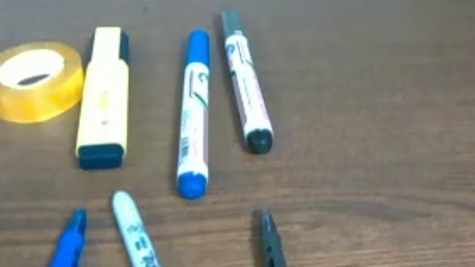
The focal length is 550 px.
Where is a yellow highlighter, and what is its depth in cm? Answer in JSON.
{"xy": [103, 105], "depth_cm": 31.0}
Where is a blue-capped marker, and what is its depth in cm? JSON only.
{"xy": [195, 93], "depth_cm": 32.6}
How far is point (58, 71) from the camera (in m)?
0.32
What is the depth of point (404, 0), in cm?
45.4
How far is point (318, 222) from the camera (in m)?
0.29
